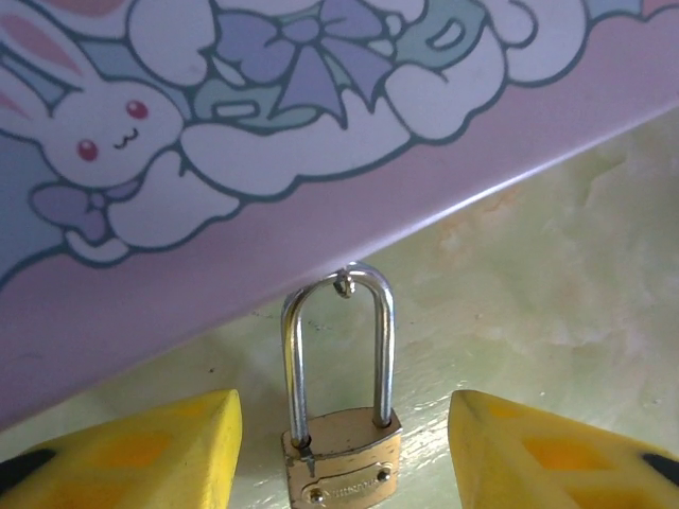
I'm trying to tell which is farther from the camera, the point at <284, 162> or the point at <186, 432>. The point at <186, 432> is farther.
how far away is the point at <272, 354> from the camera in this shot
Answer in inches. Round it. Close to 5 inches.
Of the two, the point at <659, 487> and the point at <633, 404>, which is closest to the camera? The point at <659, 487> is closer to the camera.
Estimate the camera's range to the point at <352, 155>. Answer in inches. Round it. 2 inches.
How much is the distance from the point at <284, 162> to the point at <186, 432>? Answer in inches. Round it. Estimated: 2 inches.
